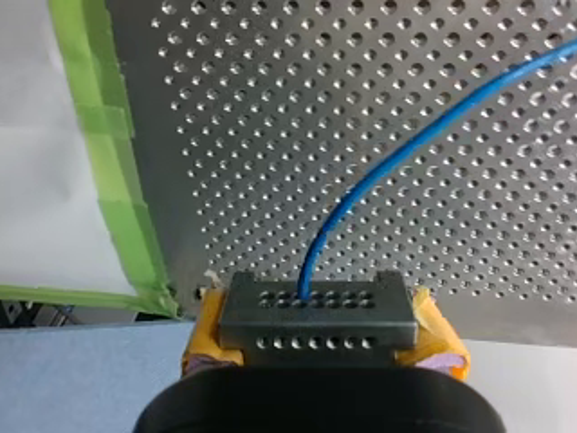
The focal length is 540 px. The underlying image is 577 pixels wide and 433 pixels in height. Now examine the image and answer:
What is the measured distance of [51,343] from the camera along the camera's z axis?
0.58 meters

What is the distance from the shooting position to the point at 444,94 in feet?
1.21

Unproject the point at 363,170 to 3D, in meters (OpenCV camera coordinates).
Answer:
(0.057, -0.035, 0.414)

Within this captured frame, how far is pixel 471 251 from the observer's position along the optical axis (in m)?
0.45

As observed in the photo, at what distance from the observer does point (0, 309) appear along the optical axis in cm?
100.6

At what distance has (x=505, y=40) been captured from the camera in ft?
1.10

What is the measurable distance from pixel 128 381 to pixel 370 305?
1.815 ft

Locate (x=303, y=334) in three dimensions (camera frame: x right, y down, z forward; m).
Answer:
(0.003, 0.024, 0.111)

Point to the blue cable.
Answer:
[426, 136]

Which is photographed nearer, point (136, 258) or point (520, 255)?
point (520, 255)

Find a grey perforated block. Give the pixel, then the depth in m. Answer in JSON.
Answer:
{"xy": [320, 313], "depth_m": 0.114}

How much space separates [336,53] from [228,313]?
28.1 centimetres

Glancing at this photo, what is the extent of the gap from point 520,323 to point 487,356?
0.27 metres

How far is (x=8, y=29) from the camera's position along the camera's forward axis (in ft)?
1.29

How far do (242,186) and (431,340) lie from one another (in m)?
0.34

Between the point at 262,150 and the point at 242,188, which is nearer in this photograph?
the point at 262,150

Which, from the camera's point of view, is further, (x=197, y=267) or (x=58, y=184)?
(x=197, y=267)

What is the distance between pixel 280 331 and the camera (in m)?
0.11

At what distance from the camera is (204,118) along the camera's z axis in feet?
1.34
